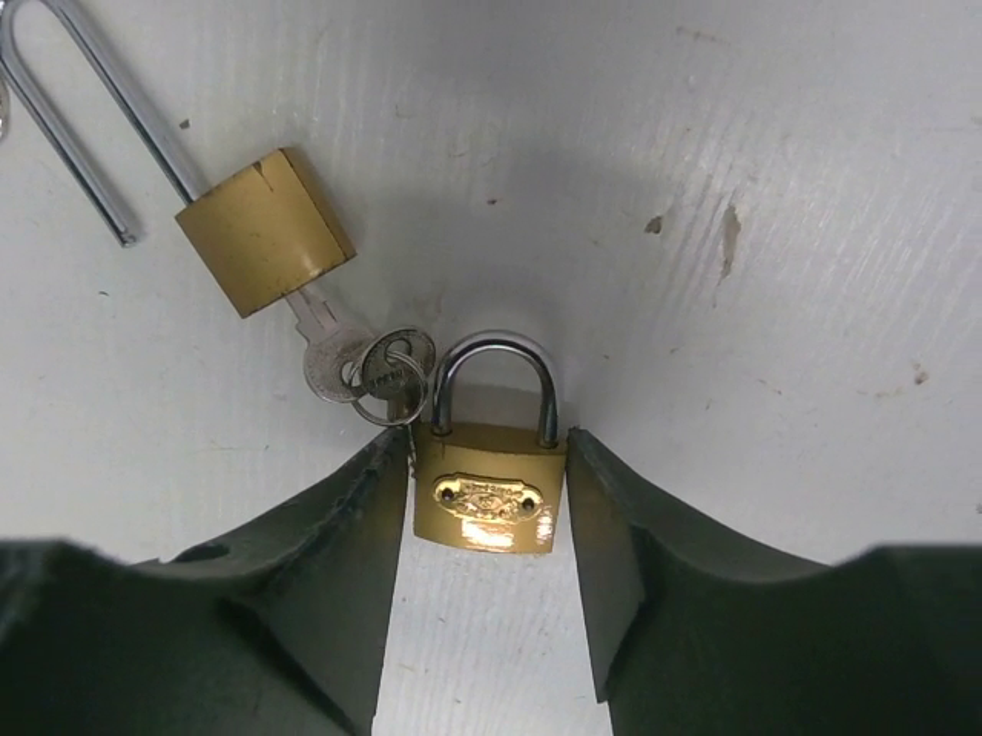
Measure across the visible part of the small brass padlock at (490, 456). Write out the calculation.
Physical size ≈ 5.5 cm
Edge pixels: (490, 333), (490, 551)
Size in pixels = 551 - 333 = 218 px
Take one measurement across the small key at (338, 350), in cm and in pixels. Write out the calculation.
Physical size ≈ 2.4 cm
Edge pixels: (327, 304), (351, 403)
Size in pixels = √((351 - 327)² + (403 - 304)²) = 102 px
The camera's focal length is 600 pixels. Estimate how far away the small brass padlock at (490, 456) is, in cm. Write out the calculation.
Distance = focal length · physical size / size in pixels = 600 · 5.5 / 218 = 15.1 cm
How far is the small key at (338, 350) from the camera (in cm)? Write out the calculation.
Distance = focal length · physical size / size in pixels = 600 · 2.4 / 102 = 14.1 cm
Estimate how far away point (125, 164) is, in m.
0.133
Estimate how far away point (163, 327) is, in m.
0.148
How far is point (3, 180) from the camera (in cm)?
13.7
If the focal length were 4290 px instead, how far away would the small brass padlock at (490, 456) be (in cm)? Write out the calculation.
Distance = focal length · physical size / size in pixels = 4290 · 5.5 / 218 = 108.2 cm
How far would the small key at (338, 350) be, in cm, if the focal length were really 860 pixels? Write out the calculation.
Distance = focal length · physical size / size in pixels = 860 · 2.4 / 102 = 20.2 cm
